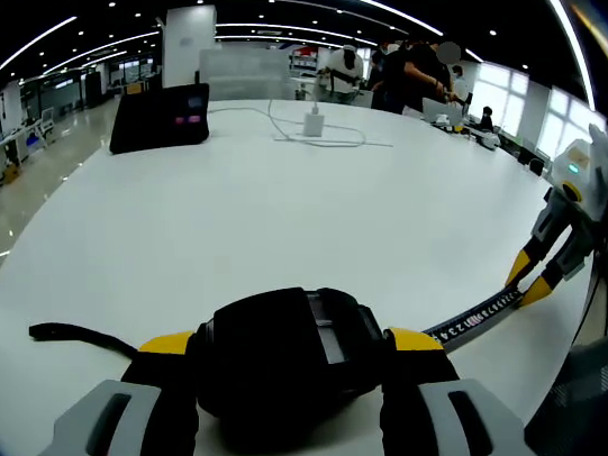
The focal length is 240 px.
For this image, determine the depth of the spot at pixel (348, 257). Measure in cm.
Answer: About 22.7 centimeters.
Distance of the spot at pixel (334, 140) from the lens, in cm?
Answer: About 52.5 centimeters.
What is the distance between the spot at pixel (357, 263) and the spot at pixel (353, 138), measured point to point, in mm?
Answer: About 439 millimeters.
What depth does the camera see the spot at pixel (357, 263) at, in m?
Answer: About 0.222 meters.
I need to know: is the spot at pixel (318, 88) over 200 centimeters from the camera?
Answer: Yes.
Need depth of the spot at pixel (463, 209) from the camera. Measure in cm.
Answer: About 34.5 centimeters.
